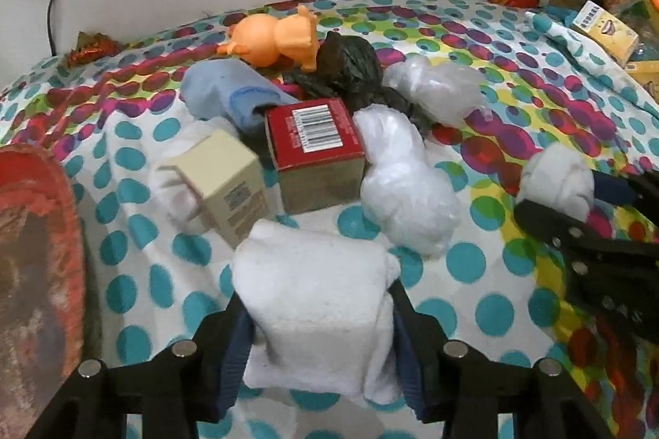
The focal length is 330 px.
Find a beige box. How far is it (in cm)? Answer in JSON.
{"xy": [224, 173], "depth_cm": 13.0}
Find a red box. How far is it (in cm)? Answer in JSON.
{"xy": [314, 142], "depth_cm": 16.0}
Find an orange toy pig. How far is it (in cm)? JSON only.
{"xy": [260, 37], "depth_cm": 23.6}
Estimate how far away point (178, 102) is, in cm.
24.9
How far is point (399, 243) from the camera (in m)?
0.169
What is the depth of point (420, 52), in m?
0.276
